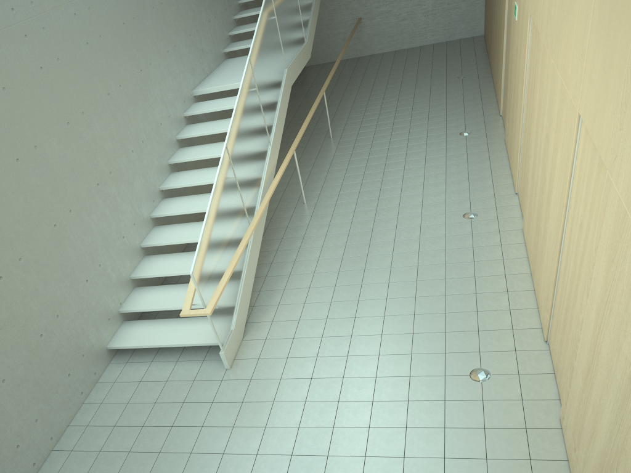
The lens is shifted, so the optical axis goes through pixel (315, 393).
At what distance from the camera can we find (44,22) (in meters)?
5.16

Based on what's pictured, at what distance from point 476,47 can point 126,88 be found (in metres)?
9.70

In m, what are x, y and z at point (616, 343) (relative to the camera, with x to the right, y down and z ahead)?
(1.59, -0.26, 2.77)

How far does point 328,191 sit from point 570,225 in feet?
16.6

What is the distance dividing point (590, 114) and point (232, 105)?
5.79m

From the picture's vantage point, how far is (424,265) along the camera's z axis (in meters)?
6.28

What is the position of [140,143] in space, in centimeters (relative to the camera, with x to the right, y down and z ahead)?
(-225, -322, 674)

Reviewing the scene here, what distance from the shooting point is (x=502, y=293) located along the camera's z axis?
18.4 ft

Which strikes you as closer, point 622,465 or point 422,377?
point 622,465

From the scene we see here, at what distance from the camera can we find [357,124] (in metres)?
10.3

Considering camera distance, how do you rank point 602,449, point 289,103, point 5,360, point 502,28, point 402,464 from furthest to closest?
point 289,103, point 502,28, point 5,360, point 402,464, point 602,449

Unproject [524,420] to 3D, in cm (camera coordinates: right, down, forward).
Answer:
(173, 23, 434)

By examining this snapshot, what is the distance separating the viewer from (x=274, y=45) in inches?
282

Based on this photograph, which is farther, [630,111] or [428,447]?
[428,447]

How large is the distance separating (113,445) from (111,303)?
6.32 feet

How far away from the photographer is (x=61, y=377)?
5.33 metres

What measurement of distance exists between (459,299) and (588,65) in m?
2.63

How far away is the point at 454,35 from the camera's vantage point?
13280 mm

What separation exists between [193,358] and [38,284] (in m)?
1.66

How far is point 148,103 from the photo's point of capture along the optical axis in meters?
6.93

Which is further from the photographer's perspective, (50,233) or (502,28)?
(502,28)

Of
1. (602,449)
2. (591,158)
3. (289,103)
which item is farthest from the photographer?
(289,103)

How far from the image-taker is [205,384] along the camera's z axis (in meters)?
5.47
